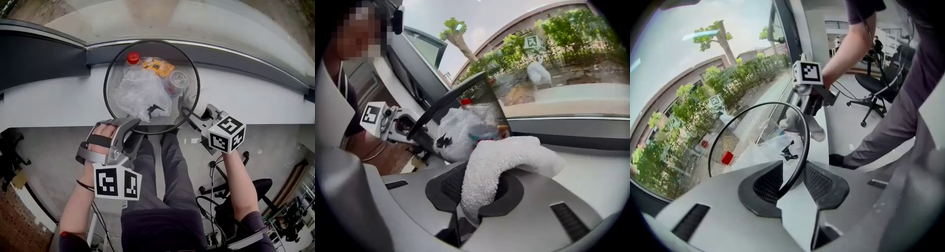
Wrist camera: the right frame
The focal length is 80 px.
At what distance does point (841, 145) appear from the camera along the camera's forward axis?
2.100ft

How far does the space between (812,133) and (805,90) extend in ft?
0.420

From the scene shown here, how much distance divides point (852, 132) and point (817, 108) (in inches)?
29.61

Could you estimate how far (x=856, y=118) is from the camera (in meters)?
0.740

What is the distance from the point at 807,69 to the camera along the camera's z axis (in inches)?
6.43

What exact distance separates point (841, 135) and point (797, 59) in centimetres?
113.8

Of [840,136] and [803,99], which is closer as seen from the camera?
[803,99]

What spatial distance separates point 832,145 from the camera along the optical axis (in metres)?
0.670

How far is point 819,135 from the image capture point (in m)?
0.230

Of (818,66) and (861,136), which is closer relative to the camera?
(818,66)

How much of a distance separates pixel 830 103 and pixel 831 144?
1.979ft

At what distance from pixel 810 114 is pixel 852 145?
712 millimetres

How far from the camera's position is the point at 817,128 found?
0.740 ft

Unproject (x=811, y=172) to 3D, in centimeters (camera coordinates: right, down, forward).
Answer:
(2.6, 5.4, 7.8)

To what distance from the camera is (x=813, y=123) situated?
0.728 ft

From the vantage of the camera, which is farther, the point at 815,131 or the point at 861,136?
the point at 861,136

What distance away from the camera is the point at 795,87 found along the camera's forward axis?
0.227 meters

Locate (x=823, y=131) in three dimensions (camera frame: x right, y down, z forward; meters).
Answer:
(0.113, 0.018, 0.230)

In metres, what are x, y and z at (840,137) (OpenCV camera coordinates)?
(0.538, 0.118, 0.692)

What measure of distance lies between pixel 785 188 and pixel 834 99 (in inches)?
10.43

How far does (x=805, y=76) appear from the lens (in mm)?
166
